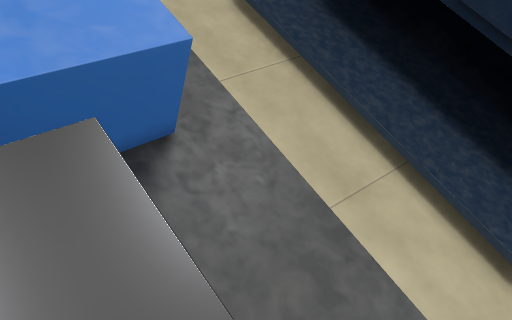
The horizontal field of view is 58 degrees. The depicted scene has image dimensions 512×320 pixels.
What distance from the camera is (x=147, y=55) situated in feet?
1.986

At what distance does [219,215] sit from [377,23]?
2067mm

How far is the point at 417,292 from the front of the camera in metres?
1.737

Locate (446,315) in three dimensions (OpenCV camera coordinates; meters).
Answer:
(0.705, 0.576, 1.708)

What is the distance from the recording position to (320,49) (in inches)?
85.62

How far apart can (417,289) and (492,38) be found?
0.932 m

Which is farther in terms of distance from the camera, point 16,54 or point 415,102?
point 415,102

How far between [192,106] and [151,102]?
0.156 m

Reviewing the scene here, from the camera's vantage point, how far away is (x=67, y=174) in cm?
37.0

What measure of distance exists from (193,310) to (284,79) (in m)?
2.062

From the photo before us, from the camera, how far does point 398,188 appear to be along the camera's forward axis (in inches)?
80.79

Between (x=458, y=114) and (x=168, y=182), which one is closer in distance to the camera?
(x=168, y=182)

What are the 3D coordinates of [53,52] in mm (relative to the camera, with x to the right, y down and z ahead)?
(-240, -128, 547)

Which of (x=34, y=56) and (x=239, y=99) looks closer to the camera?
(x=34, y=56)

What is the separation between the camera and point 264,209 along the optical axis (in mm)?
735

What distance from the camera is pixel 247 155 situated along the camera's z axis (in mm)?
796

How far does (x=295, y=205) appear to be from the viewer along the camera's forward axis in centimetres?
75.6

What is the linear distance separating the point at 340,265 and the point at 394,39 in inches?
77.60

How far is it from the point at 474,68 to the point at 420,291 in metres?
1.320

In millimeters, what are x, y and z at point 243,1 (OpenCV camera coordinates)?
(-72, -915, 2662)

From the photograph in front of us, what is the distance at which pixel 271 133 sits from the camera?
80.95 inches

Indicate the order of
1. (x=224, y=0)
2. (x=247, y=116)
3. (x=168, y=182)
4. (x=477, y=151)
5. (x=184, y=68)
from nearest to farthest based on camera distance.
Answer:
(x=184, y=68), (x=168, y=182), (x=247, y=116), (x=477, y=151), (x=224, y=0)

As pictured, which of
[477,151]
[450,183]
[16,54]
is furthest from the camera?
[477,151]
